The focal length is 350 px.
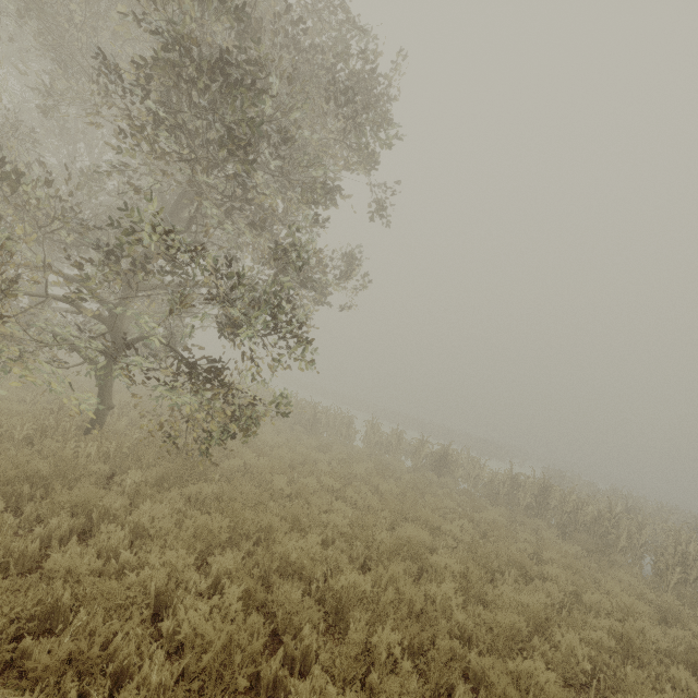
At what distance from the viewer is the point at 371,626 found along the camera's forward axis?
4.39m

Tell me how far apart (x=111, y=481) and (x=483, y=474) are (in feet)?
49.2

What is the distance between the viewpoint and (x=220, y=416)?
6664 mm

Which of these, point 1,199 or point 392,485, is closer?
point 1,199

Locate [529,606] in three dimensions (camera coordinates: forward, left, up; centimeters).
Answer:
(631, -326, -466)

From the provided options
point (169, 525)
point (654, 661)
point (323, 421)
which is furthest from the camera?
point (323, 421)

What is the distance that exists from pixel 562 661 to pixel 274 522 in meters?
4.87

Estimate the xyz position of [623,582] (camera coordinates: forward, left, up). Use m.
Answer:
(8.57, -6.74, -5.74)

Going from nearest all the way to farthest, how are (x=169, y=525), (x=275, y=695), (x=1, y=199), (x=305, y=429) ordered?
(x=275, y=695)
(x=169, y=525)
(x=1, y=199)
(x=305, y=429)

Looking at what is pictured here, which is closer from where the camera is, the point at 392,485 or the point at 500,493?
the point at 392,485

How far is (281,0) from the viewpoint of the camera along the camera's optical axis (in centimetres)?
880

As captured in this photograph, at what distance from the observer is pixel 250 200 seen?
646cm

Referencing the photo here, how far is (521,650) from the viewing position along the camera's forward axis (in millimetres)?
5434

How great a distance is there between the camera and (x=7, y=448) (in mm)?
5891

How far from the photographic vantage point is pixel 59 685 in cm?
281

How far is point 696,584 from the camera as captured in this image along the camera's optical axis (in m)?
10.5

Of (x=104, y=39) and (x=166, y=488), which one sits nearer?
(x=166, y=488)

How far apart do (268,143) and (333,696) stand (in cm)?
709

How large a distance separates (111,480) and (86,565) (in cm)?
353

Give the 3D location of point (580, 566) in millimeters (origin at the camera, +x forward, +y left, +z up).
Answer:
(8445, -5608, -5265)

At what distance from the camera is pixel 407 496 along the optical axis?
1015cm

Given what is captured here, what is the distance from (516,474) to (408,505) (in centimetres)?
774

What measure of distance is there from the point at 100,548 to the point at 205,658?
243cm
